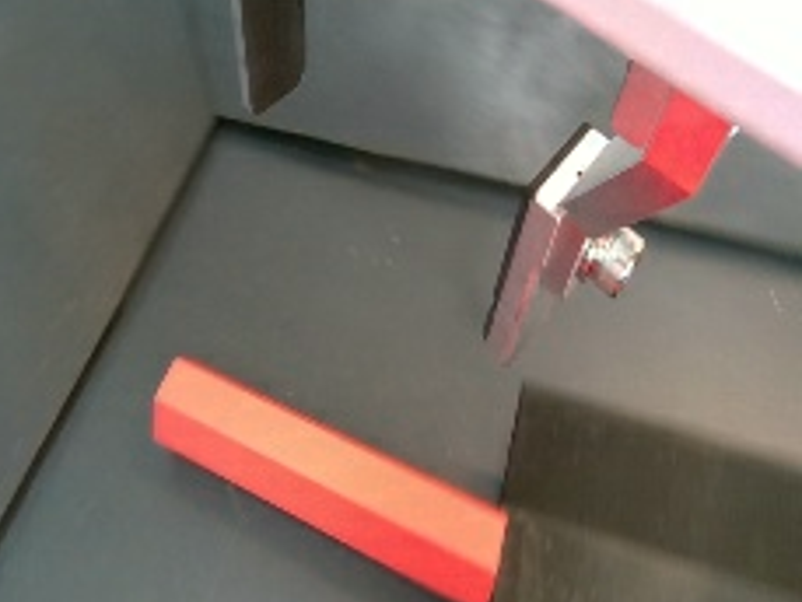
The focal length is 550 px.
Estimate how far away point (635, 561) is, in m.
0.220
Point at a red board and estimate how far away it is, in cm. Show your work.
Pixel: (436, 537)
Opposite edges: (156, 395), (494, 564)
Span in pixels = sqrt((494 - 156)**2 + (564 - 395)**2) = 378 px
Real span ~ 14.7 cm
Distance from the camera = focal length * real span / span in pixels = 550 * 14.7 / 378 = 21.4 cm
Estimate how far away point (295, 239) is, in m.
0.317
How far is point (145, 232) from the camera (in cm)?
30.8
